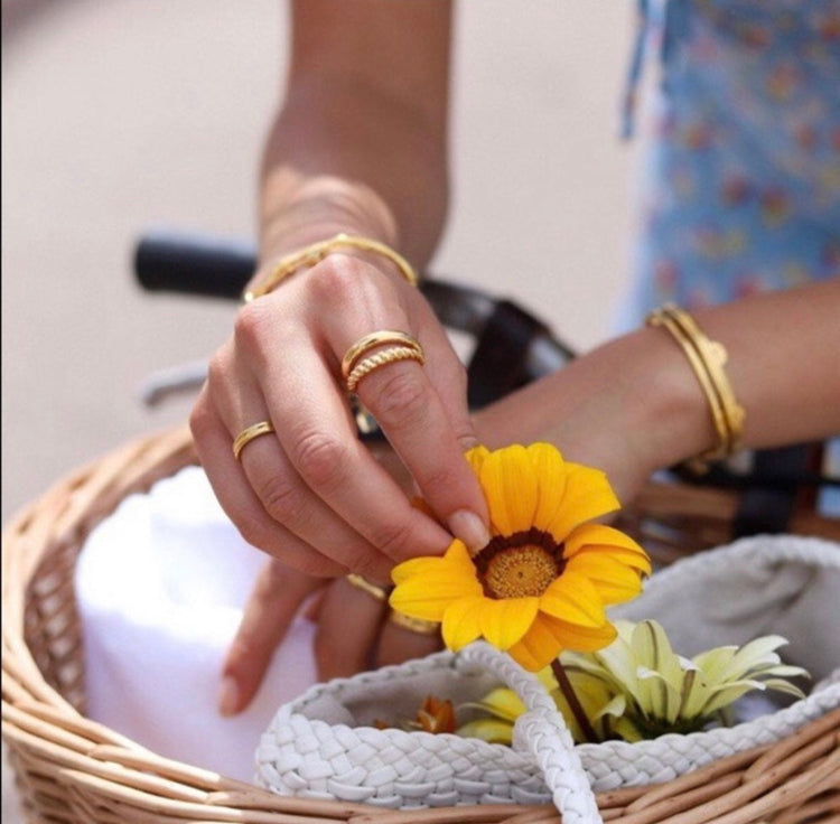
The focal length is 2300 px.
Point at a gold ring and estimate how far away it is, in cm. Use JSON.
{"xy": [374, 344], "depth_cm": 69.0}
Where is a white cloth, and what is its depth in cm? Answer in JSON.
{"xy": [176, 626], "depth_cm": 79.6}
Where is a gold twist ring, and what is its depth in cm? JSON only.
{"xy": [382, 362], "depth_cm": 68.5}
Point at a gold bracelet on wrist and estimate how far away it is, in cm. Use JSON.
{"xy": [320, 254], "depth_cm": 80.3}
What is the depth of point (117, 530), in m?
0.845
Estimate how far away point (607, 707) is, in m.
0.690
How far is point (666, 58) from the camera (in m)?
1.028
